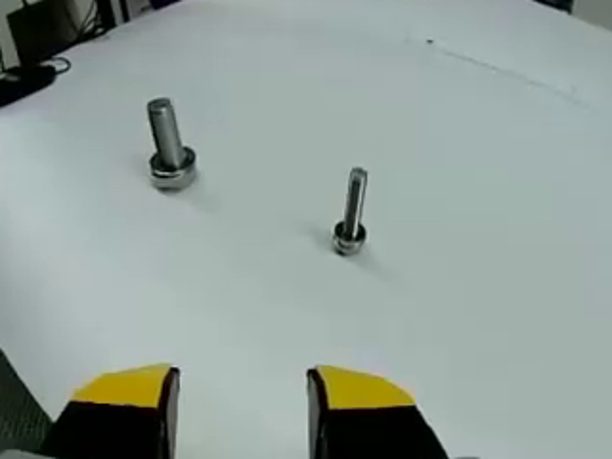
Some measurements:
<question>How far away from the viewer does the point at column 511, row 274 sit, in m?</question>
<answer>0.246</answer>
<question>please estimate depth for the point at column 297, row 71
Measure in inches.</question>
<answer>17.2</answer>
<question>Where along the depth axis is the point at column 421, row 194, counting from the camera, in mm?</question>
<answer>299</answer>
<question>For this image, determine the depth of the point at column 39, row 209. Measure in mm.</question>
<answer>276</answer>
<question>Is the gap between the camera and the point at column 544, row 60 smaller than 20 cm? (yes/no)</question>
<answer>No.</answer>
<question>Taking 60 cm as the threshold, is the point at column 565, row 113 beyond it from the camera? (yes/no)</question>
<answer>No.</answer>
